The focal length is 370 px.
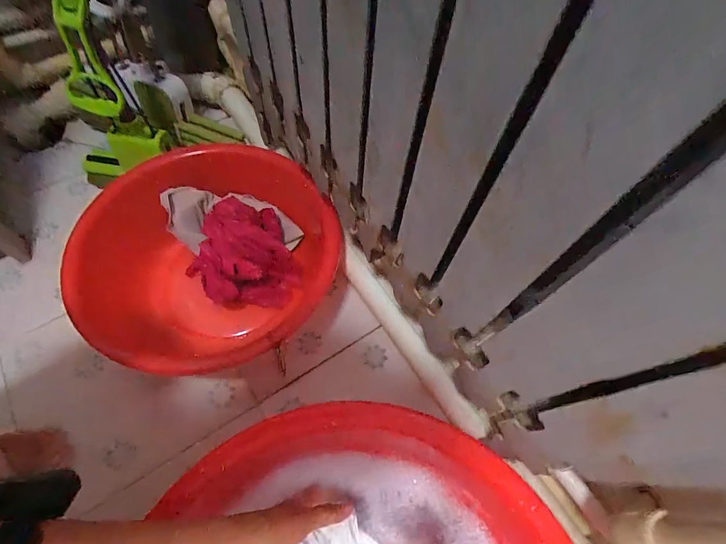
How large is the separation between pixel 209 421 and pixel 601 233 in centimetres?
55.7

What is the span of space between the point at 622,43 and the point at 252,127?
793 mm

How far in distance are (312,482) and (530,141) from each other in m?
0.40

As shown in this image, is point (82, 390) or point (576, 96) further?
point (82, 390)

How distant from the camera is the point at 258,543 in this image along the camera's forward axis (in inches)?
12.53

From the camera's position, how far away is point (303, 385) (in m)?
0.57

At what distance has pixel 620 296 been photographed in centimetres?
18.2

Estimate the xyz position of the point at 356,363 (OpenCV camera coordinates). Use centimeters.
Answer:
(-1.0, 14.6, 58.6)

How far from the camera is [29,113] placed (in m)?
0.79

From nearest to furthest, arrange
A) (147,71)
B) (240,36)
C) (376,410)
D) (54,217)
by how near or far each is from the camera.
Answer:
(376,410) < (240,36) < (147,71) < (54,217)

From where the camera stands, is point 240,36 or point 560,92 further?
point 240,36

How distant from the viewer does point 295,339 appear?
23.26 inches

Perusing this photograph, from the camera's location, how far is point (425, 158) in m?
0.28

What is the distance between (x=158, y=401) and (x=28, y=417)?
0.565 ft

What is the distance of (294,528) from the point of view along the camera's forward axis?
329mm

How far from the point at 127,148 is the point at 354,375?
1.746 feet

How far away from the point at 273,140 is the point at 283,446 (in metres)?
0.49

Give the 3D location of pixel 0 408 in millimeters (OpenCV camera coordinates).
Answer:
(-525, 199, 532)

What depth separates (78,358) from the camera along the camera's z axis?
1.887ft

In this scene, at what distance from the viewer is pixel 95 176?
0.67 meters

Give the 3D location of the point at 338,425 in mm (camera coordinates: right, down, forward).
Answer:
(-27, 168, 403)

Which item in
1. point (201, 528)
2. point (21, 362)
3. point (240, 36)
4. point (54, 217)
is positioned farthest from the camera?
point (54, 217)

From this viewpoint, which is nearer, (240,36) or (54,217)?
(240,36)
